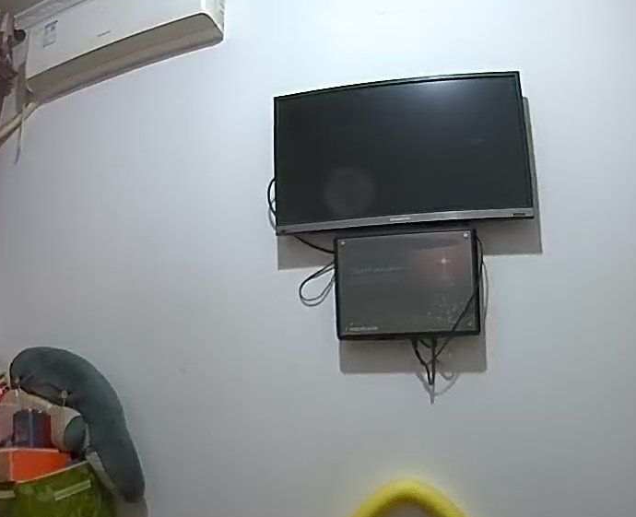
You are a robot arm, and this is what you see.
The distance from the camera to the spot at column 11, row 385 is 6 feet.
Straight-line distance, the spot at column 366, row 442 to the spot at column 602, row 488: 2 feet.
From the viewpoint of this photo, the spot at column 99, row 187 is 6 feet away.
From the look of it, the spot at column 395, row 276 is 5 feet from the camera.
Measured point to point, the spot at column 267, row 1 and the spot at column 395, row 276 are 4 feet apart.
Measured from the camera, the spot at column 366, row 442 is 5 feet away.
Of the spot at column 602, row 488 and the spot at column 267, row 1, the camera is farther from the spot at column 267, row 1.
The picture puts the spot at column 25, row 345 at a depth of 6 feet.
